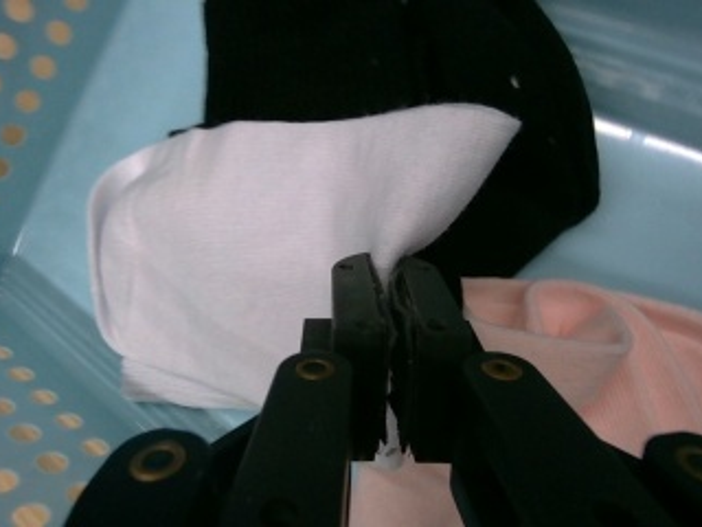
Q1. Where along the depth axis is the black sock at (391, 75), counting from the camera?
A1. 13.2 centimeters or so.

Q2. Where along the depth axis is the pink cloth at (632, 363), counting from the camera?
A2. 10.9 centimeters or so.

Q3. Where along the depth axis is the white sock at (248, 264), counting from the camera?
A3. 13.0 centimeters or so.

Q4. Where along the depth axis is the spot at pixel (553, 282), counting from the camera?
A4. 12.2 centimeters or so.

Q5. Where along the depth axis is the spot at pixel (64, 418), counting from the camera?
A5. 16.3 centimeters or so.

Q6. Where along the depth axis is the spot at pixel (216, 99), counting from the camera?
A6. 15.8 centimeters or so.

